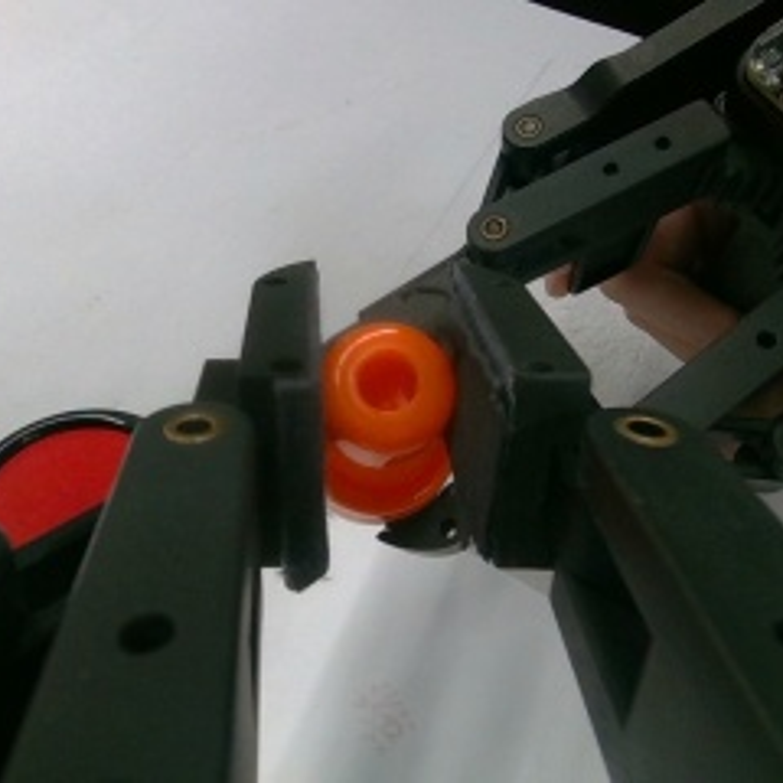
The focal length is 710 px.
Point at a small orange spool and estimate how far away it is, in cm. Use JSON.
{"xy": [386, 370], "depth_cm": 10.4}
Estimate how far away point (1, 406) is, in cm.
22.0
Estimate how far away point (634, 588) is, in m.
0.066
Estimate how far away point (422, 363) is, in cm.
10.3
